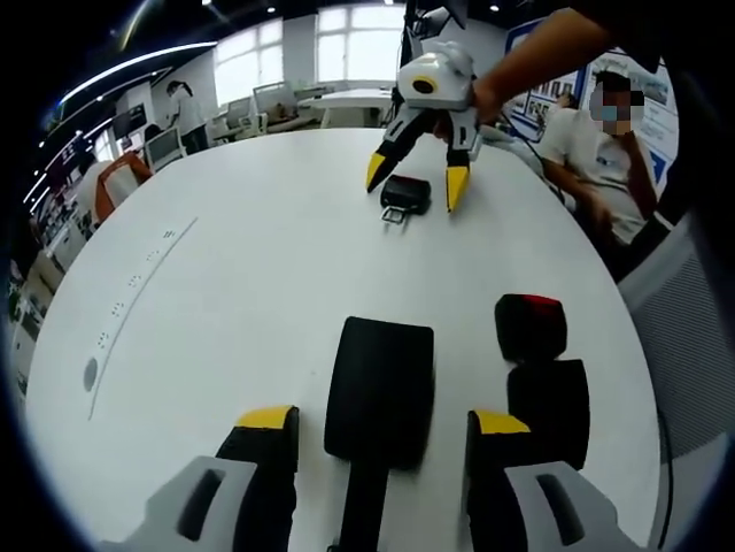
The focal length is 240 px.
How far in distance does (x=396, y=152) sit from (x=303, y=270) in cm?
18.3

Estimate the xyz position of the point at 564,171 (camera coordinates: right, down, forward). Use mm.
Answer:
(675, -464, 609)

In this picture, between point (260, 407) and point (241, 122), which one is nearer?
point (260, 407)

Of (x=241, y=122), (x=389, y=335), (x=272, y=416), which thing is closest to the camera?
(x=272, y=416)

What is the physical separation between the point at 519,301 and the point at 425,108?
0.787 feet

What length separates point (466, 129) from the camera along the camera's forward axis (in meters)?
0.21

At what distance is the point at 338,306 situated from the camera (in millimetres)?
174

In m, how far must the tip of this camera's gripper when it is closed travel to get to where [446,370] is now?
0.05

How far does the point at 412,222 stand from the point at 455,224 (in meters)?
0.05

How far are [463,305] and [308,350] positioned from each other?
0.384 feet

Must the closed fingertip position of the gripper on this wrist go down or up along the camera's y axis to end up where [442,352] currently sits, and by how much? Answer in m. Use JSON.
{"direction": "up", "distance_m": 0.024}

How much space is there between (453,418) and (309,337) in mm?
104

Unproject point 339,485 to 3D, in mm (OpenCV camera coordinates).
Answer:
(-21, 98, 100)

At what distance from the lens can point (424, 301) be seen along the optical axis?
18.0 cm

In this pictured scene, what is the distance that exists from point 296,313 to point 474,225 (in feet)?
0.67

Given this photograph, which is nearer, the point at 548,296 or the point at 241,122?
the point at 548,296

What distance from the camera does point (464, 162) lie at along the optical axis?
8.71 inches

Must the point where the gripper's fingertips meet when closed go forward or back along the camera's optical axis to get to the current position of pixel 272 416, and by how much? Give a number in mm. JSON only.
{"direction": "back", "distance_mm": 26}

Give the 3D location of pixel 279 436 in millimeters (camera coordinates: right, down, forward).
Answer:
(-38, 53, 78)

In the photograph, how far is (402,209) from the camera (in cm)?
24.4

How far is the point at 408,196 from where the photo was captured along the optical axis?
238 mm

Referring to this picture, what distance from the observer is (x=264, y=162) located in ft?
1.23

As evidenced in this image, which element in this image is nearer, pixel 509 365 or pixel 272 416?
pixel 272 416

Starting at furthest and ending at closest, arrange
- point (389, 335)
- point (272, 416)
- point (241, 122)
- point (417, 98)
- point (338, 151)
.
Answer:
1. point (241, 122)
2. point (338, 151)
3. point (417, 98)
4. point (389, 335)
5. point (272, 416)

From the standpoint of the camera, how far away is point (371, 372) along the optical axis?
0.11 m

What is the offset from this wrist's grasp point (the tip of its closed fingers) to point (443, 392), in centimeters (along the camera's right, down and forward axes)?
(3.6, -0.2, 2.1)

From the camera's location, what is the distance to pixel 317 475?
103 mm
